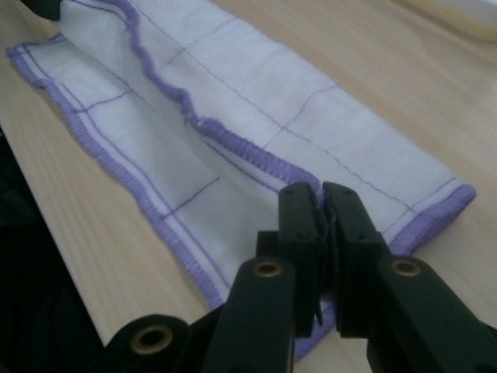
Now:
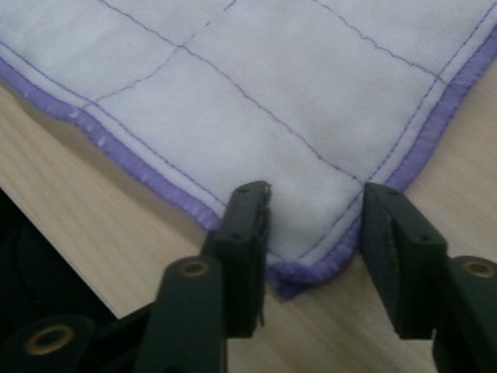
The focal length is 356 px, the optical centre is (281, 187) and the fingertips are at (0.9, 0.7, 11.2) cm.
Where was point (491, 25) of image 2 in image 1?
[451, 189]
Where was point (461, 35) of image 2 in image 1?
[429, 188]
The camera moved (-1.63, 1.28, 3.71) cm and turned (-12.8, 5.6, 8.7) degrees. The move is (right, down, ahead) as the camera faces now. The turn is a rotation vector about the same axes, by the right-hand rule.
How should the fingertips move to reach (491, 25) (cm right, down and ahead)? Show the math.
Same point in image 1: (451, 189)
Lens distortion: small
Without the rotation = (451, 189) rotated by (12.8, -5.6, -8.7) degrees = (407, 87)
Parallax in x = 407 - 491 = -84 px
Pixels from centre = 407 - 281 = 126 px
Depth = (focal length × move right - pixels from centre × move ahead) / parallax = (356 × (-1.63) - 126 × 3.71) / (-84) = (-580.28 - 467.46) / (-84) = -1047.74 / (-84) = 12.5 cm
Right of the camera ≈ 7.5 cm
Down from the camera ≈ -5.8 cm
Offset = (right, down, depth) - fingertips = (7.5, -5.8, 12.5) - (0.9, 0.7, 11.2) = (6.6, -6.5, 1.3) cm
Between the fingers? no
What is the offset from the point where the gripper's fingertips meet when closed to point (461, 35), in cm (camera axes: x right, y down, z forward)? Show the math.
Same point in image 1: (429, 188)
Lens distortion: small
Without the rotation = (429, 188) rotated by (12.8, -5.6, -8.7) degrees = (386, 89)
Parallax in x = 386 - 461 = -75 px
Pixels from centre = 386 - 281 = 105 px
Depth = (focal length × move right - pixels from centre × move ahead) / parallax = (356 × (-1.63) - 105 × 3.71) / (-75) = (-580.28 - 389.55) / (-75) = -969.83 / (-75) = 12.9 cm
Right of the camera = (x - centre x) × depth / focal length = (461 - 281) × 12.9 / 356 = 6.5 cm
Down from the camera = (y - centre y) × depth / focal length = (35 - 187) × 12.9 / 356 = -5.5 cm
Offset = (right, down, depth) - fingertips = (6.5, -5.5, 12.9) - (0.9, 0.7, 11.2) = (5.6, -6.2, 1.7) cm
Between the fingers? no
